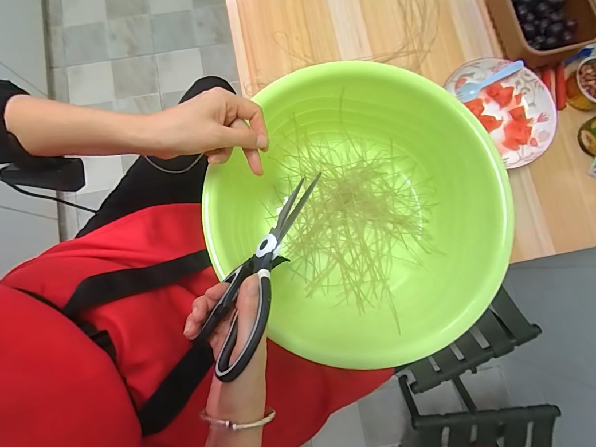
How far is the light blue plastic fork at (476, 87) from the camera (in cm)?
51.3
